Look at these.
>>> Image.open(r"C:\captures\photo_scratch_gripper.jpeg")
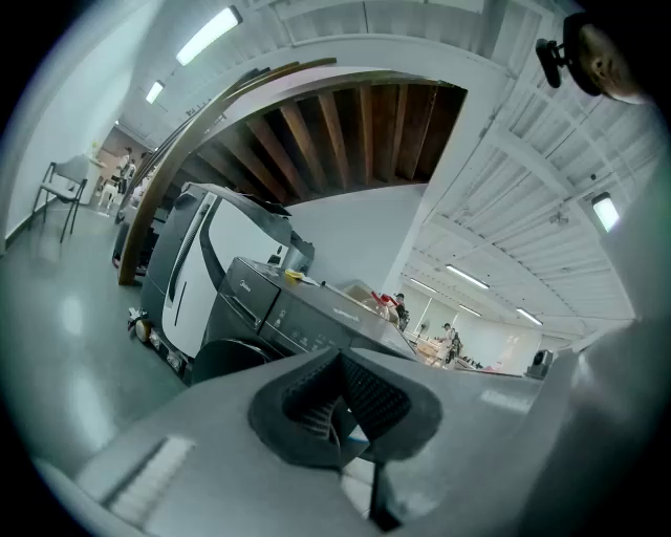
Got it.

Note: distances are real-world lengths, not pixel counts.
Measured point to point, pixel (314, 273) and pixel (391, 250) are 0.87 metres apart.
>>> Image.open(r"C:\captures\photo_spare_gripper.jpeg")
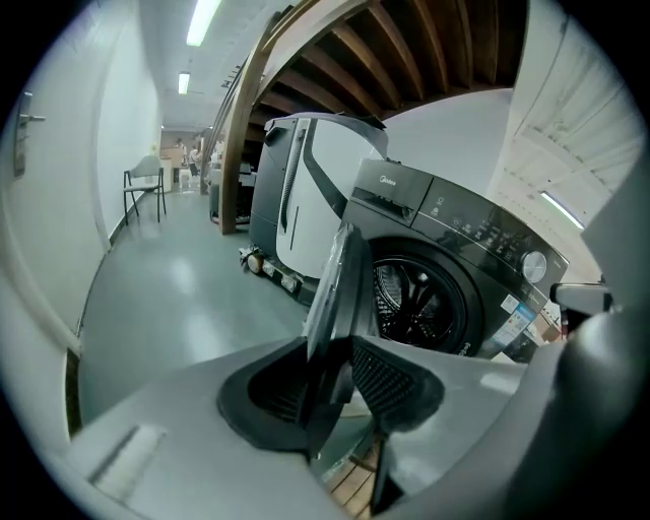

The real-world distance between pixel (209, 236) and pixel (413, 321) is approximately 1.86 metres.
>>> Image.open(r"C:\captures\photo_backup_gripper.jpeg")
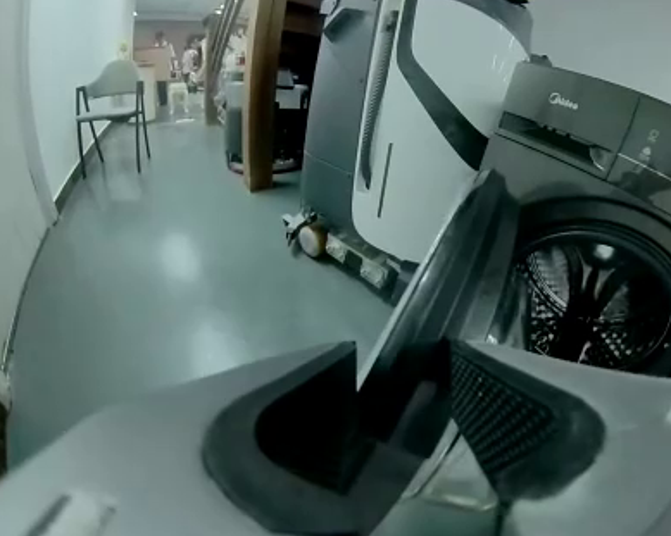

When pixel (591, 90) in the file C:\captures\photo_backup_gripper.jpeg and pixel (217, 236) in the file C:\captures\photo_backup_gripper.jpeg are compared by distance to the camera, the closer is pixel (591, 90) in the file C:\captures\photo_backup_gripper.jpeg.
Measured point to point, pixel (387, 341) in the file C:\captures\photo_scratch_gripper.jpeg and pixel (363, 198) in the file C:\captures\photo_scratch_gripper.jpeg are 1.70 metres apart.
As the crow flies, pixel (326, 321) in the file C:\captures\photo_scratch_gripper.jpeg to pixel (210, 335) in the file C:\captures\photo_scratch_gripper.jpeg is 0.39 metres.
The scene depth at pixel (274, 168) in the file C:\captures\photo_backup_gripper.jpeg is 1.73 metres.
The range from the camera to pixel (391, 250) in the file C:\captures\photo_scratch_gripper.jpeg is 1.65 metres.
